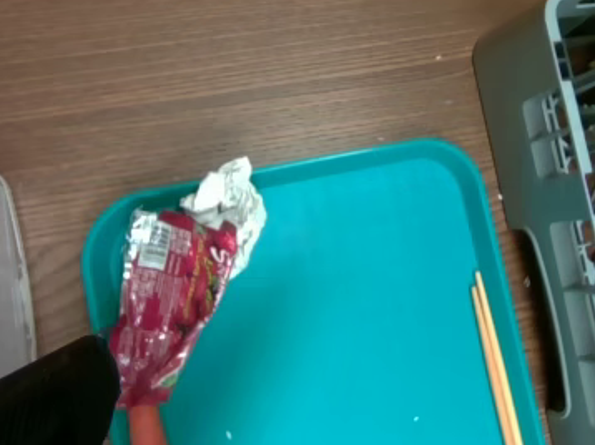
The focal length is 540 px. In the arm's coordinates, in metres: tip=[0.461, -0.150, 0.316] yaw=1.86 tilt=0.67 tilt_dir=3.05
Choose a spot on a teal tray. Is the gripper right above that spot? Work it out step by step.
Teal tray: pixel (333, 384)
Going straight down, the gripper lands at: (247, 287)
Error right in the image ≈ 0.066 m
Error up in the image ≈ -0.073 m
Image right, in the arm's axes = (cos(yaw), sin(yaw)) = (cos(1.86), sin(1.86)) = (-0.285, 0.958)
Image up, in the arm's axes = (-sin(yaw), cos(yaw)) = (-0.958, -0.285)
Move = error right × image right + error up × image up = 0.066 × (-0.285, 0.958) + (-0.073) × (-0.958, -0.285) = (0.051, 0.084) m
New position = tip + move = (0.461, -0.150) + (0.051, 0.084) = (0.512, -0.066) m
Distance to move = √(0.051² + 0.084²) = 0.098 m
Lined up (within 0.02 m)? 0.098 ≥ 0.02, so no
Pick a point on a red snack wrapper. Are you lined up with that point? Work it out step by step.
Red snack wrapper: pixel (181, 254)
Going straight down, the gripper lands at: (247, 287)
Error right in the image ≈ -0.046 m
Error up in the image ≈ 0.022 m
Image right, in the arm's axes = (cos(yaw), sin(yaw)) = (cos(1.86), sin(1.86)) = (-0.285, 0.958)
Image up, in the arm's axes = (-sin(yaw), cos(yaw)) = (-0.958, -0.285)
Move = error right × image right + error up × image up = -0.046 × (-0.285, 0.958) + 0.022 × (-0.958, -0.285) = (-0.008, -0.050) m
New position = tip + move = (0.461, -0.150) + (-0.008, -0.050) = (0.453, -0.200) m
Distance to move = √((-0.008)² + (-0.050)²) = 0.051 m
Lined up (within 0.02 m)? 0.051 ≥ 0.02, so no
